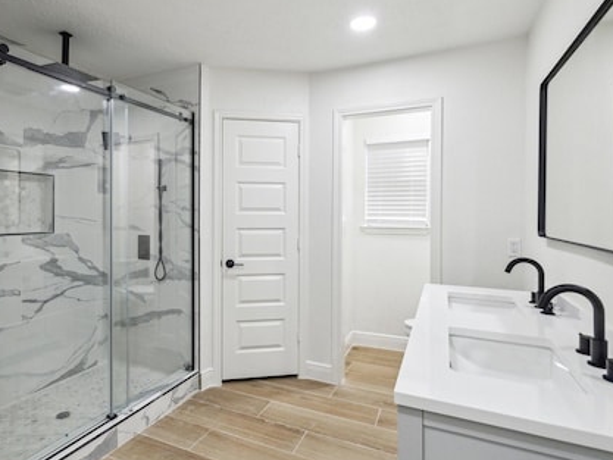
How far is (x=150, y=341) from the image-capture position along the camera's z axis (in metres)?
2.83

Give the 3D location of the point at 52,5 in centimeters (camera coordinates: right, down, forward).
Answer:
(-144, -127, 199)

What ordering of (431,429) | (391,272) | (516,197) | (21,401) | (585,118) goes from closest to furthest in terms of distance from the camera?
(431,429) → (585,118) → (21,401) → (516,197) → (391,272)

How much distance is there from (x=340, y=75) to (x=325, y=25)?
28.0 inches

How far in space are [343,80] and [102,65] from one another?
1934mm

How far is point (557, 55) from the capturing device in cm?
193

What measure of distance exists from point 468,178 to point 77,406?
2959 millimetres

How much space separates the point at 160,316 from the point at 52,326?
2.48ft

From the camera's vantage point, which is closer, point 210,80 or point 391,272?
point 210,80

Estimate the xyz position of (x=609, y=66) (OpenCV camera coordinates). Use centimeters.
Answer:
(94, -51, 130)

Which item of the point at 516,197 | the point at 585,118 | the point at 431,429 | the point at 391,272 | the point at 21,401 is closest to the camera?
the point at 431,429

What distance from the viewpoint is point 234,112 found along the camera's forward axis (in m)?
3.02

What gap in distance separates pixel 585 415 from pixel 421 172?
10.1 feet

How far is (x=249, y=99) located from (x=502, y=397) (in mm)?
2713

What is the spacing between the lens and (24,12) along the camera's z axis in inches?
80.2

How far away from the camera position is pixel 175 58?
2790 millimetres

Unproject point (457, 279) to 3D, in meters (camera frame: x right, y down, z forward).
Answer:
(1.03, 0.35, 2.80)

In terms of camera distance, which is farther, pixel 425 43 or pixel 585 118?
pixel 425 43

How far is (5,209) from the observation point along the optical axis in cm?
204

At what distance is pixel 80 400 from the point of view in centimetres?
233

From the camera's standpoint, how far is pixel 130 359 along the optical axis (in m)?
2.61

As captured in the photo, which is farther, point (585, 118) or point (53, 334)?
point (53, 334)

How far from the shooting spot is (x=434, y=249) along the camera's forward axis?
2.87m
